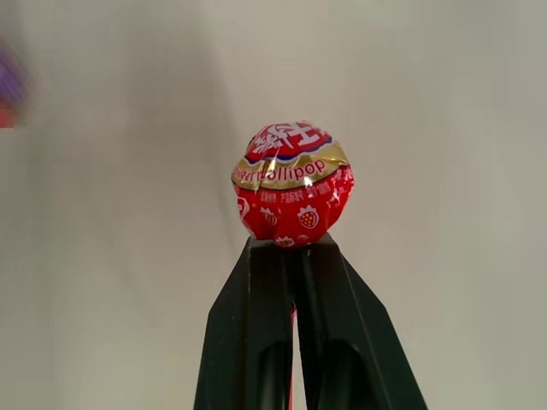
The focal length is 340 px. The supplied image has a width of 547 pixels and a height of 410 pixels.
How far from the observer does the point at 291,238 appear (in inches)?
2.97

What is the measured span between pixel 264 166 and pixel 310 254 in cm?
2.2

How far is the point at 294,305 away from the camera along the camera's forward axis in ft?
0.244

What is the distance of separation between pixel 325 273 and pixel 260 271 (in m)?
0.013

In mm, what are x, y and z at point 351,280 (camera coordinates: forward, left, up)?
(72, -18, -16)

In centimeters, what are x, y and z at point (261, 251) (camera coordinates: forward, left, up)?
(7.6, 0.2, -1.1)

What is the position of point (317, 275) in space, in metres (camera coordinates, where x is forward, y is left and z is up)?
(0.069, -0.010, -0.015)

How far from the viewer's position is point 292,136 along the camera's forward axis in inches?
3.18

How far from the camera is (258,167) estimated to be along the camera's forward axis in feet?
0.254

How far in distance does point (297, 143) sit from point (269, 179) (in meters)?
0.012

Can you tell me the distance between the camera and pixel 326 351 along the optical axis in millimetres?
60

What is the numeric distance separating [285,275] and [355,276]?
0.016 meters

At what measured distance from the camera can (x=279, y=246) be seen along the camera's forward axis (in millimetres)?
78

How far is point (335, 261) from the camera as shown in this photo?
73 millimetres

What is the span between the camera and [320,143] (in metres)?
0.079

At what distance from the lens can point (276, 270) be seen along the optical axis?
2.80 inches
